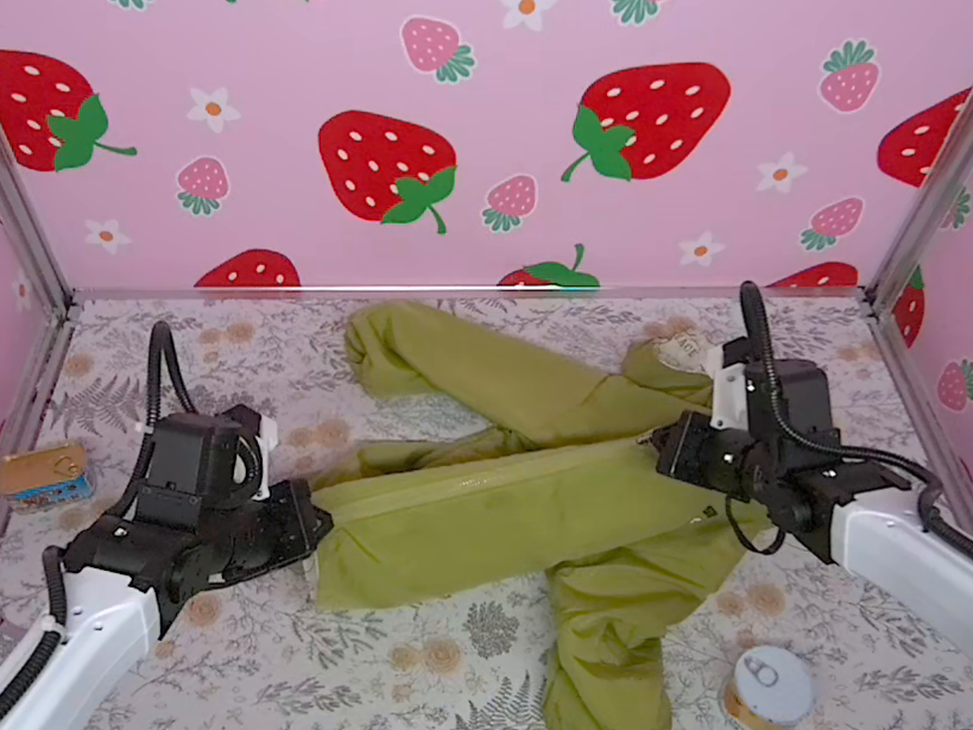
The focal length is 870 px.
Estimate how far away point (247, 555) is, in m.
0.712
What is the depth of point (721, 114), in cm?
106.5
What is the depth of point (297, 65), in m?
1.014
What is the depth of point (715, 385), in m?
0.832
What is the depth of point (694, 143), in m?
1.100
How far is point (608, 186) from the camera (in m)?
1.140
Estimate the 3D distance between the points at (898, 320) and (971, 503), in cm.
30.6
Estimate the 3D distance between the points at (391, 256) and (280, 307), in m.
0.173
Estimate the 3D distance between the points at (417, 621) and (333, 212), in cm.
55.3
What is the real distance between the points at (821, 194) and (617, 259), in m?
0.279
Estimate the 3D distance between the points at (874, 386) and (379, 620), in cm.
72.2
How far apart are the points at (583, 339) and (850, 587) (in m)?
0.448
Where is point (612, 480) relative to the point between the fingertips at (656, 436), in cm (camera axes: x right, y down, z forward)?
-4.7, 4.6, -0.2
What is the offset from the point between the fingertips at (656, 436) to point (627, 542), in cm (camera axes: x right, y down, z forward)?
-2.8, 11.3, 1.0
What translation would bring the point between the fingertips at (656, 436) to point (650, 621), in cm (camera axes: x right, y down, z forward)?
-0.6, 19.4, 0.1
